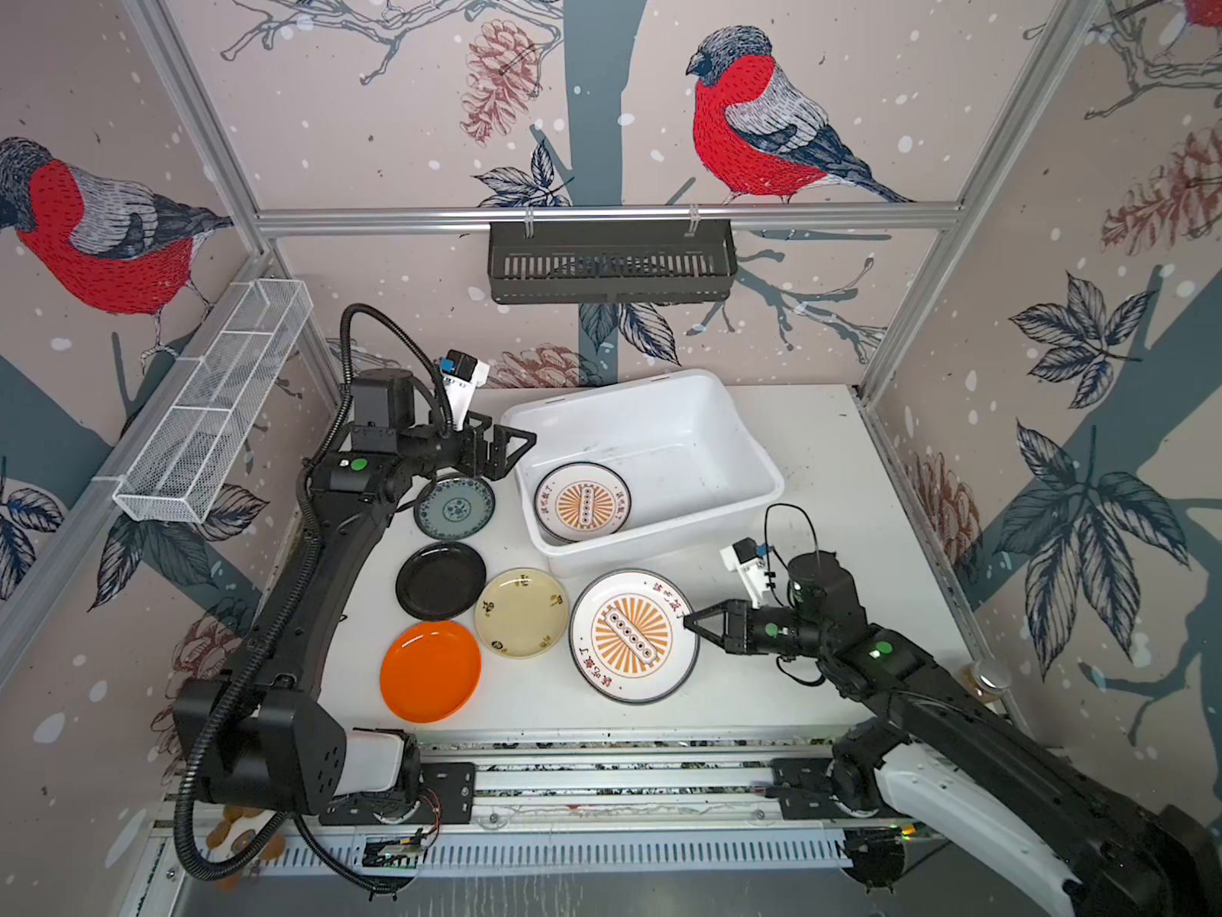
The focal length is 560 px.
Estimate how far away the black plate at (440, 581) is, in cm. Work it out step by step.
True size ~ 15.4 cm
Opposite edges: (394, 581), (485, 581)
Size in pixels = 485 - 394 = 91 px
Depth = focal length * true size / size in pixels = 560 * 15.4 / 91 = 94.8 cm
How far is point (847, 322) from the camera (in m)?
1.139
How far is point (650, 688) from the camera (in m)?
0.735
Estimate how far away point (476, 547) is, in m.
0.997
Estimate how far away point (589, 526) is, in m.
0.999
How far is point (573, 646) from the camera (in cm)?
75.5
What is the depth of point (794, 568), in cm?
65.3
